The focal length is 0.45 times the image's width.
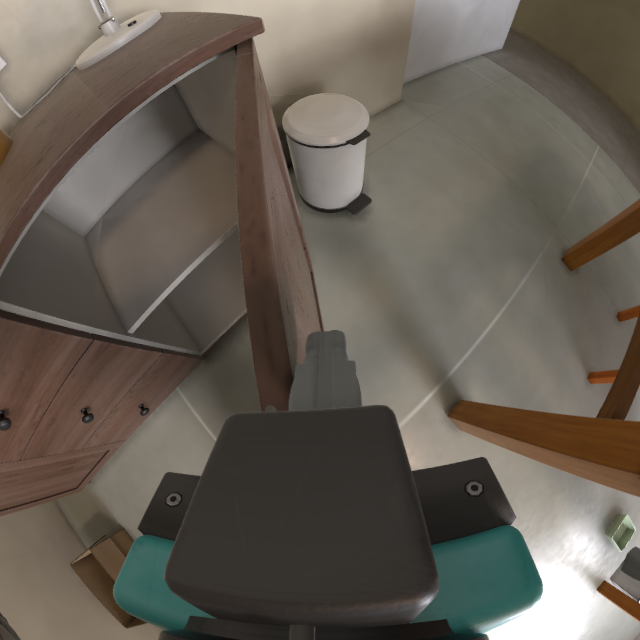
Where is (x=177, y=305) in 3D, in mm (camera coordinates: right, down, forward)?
(-478, -49, 882)

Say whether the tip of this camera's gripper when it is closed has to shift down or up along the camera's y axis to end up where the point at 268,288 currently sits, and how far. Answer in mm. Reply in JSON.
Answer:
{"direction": "up", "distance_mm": 30}

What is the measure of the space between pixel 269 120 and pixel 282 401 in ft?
1.09

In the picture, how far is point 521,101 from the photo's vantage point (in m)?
1.11

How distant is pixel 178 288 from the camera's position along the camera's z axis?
893 mm

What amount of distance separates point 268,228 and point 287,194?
35.2cm

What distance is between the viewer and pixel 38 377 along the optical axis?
12.53 inches

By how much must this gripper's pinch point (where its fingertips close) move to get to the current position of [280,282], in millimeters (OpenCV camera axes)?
(-25, -34, -18)

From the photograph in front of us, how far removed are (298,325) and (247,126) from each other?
0.18m

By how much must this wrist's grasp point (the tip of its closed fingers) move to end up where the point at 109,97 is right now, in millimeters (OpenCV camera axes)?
(-215, -237, 2)

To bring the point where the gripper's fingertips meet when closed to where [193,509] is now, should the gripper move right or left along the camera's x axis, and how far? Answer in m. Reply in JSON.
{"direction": "left", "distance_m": 0.021}

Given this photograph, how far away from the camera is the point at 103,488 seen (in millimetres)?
850

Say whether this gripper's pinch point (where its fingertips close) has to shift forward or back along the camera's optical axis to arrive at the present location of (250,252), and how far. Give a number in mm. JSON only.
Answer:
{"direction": "back", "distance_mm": 24}

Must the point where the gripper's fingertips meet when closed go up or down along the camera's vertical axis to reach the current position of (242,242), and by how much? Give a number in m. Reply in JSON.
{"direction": "up", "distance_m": 0.055}

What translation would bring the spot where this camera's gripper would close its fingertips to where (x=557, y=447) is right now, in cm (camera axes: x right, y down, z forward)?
(37.3, 18.8, 14.5)

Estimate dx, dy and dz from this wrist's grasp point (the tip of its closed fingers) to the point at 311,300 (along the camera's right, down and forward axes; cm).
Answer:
(-2.2, -5.5, 43.0)

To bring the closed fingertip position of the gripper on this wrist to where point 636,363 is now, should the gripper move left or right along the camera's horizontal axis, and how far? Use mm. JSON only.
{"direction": "right", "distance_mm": 507}

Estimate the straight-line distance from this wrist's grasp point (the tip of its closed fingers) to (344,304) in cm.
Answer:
77.1

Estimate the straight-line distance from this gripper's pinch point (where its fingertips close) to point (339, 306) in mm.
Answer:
768

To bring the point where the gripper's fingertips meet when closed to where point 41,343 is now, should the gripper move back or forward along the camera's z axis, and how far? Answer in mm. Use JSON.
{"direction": "forward", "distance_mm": 124}
